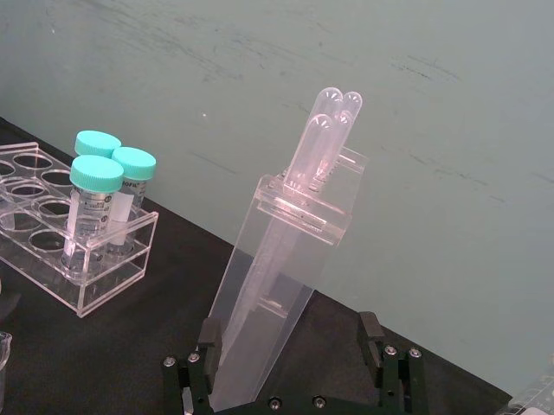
Query: So how far is the rack located at (277, 284) from point (498, 346) (metres)? Tell me briefly.
Result: It comes to 0.67 meters.
Query: what depth is the rack located at (277, 284) at
Answer in metres. Tell me briefly.
Result: Roughly 0.17 meters from the viewpoint.
Query: Who is nearer to the camera, point (374, 295) or point (109, 228)? Tell me briefly.
Result: Point (109, 228), by the look of it.
